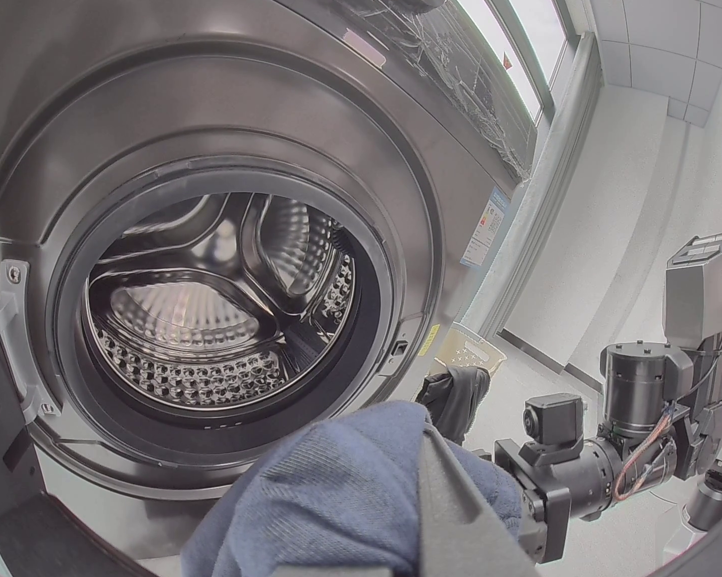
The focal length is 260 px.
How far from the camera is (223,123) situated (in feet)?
0.446

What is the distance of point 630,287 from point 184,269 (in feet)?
8.464

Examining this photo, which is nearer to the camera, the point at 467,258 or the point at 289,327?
the point at 467,258

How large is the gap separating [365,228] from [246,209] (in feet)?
0.972

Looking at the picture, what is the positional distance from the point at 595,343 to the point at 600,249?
78.3 cm

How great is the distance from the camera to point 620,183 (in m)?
1.325

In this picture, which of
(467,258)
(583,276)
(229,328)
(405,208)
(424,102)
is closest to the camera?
(424,102)

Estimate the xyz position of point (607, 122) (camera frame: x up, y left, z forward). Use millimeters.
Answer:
(1378, -1939, 1305)

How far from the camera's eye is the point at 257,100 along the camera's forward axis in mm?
137

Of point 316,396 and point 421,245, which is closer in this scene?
point 421,245

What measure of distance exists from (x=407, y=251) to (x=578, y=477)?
0.832 feet

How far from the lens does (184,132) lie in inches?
4.95

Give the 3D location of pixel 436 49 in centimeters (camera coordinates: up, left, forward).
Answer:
(19.3, -5.4, 15.8)

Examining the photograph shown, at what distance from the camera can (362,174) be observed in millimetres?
204

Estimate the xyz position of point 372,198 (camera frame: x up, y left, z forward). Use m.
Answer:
(0.078, -0.009, 0.219)

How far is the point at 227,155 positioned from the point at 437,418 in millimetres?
656

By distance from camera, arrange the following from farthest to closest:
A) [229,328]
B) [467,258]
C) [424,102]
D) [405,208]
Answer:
1. [229,328]
2. [467,258]
3. [405,208]
4. [424,102]

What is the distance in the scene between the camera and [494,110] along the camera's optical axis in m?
0.223

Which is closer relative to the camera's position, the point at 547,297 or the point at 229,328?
the point at 229,328

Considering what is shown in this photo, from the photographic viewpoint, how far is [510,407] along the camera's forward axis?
45.83 inches

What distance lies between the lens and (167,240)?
0.377 m

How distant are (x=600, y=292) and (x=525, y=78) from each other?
5.478 ft

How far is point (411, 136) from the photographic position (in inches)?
7.89
